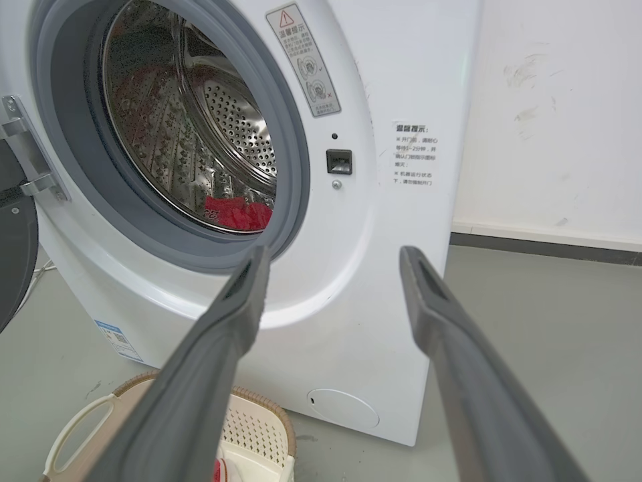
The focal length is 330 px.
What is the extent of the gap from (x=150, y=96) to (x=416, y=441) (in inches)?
30.68

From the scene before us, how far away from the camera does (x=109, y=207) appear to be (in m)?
0.446

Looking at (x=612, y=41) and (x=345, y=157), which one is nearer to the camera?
(x=345, y=157)

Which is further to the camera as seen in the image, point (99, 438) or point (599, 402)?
point (599, 402)

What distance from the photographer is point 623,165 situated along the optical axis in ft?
2.223

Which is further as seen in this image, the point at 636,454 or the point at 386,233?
the point at 636,454

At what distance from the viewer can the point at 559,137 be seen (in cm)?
69.9

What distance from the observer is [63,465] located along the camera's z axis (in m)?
0.440

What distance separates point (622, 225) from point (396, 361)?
741mm

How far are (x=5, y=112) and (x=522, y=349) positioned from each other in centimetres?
91.9

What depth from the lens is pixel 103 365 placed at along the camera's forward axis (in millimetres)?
718

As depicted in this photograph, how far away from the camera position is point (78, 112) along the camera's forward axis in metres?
0.410

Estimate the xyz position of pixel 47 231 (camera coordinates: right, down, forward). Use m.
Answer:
(-0.408, -0.015, 0.490)

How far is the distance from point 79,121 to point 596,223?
104.1cm

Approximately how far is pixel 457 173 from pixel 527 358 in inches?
22.31

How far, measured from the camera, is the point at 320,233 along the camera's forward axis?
1.128 feet

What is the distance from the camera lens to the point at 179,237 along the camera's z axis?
47.6 centimetres

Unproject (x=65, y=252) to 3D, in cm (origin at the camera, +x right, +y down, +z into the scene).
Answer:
(-39.4, 1.7, 50.9)

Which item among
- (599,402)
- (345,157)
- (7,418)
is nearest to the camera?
(345,157)

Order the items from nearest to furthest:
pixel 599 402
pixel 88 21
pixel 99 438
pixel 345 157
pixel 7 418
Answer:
1. pixel 345 157
2. pixel 88 21
3. pixel 99 438
4. pixel 599 402
5. pixel 7 418

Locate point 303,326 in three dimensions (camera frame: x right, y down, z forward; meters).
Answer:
(-0.021, 0.105, 0.411)

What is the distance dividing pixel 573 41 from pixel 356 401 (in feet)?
2.525

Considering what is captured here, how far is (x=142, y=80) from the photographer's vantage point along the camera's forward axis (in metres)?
0.582
